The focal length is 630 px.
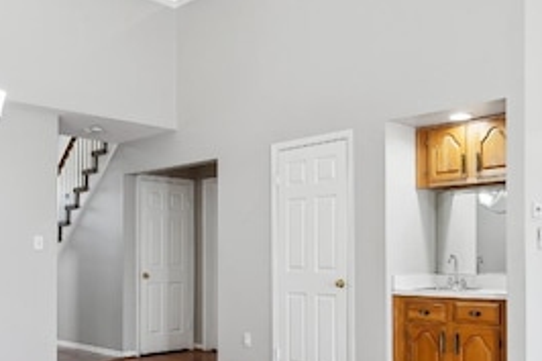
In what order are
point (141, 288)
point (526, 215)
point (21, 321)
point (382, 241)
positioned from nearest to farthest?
point (526, 215) < point (382, 241) < point (21, 321) < point (141, 288)

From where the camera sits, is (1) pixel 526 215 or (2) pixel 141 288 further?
(2) pixel 141 288

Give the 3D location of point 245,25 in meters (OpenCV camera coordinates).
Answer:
(-0.24, -1.42, 6.20)

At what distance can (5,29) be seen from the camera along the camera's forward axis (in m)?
5.72

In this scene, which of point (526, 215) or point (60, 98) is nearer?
point (526, 215)

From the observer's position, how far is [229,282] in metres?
6.15

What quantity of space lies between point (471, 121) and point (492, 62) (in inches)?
24.2

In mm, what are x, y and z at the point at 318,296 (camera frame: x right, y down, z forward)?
(410, 1006, 5272)

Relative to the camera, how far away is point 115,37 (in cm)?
645

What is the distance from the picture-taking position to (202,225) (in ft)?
27.7

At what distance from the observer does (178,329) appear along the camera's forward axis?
317 inches

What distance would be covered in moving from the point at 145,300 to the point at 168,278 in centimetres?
44

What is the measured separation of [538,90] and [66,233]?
6596 millimetres

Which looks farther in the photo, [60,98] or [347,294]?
[60,98]

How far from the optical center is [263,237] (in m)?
5.83

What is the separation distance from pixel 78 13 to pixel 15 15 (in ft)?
2.02

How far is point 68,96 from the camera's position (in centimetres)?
603

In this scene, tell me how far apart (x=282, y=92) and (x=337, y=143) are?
2.71ft

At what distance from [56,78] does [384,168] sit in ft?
10.3

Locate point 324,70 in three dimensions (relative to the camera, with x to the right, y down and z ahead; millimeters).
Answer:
(457, -894, 5437)

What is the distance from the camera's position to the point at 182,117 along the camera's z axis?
681 centimetres

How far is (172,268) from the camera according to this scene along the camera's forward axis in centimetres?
809

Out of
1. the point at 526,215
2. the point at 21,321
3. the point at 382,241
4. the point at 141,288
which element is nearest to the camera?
the point at 526,215
